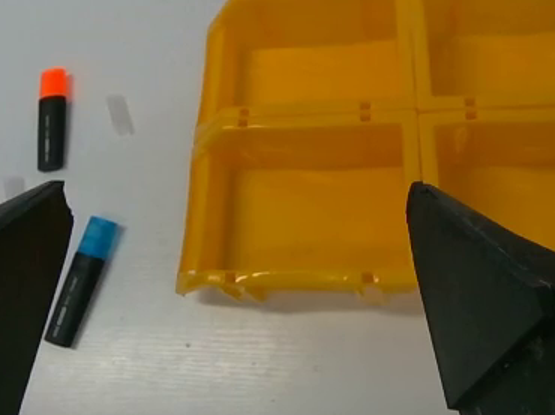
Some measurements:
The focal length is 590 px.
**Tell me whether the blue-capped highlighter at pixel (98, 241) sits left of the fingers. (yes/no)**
yes

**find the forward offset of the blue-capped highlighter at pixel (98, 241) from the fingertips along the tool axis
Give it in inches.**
6.1 in

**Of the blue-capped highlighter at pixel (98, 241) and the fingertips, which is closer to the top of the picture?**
the fingertips

